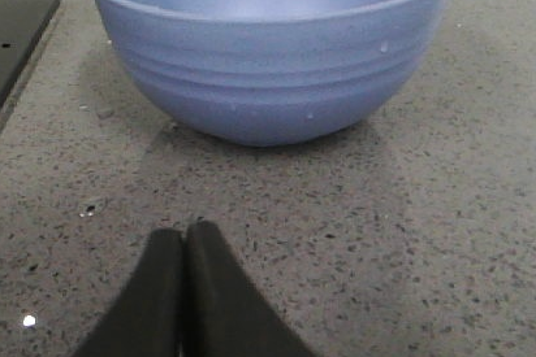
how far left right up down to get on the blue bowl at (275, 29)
2.8 centimetres right, 2.1 centimetres up
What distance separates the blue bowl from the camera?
20.2 centimetres
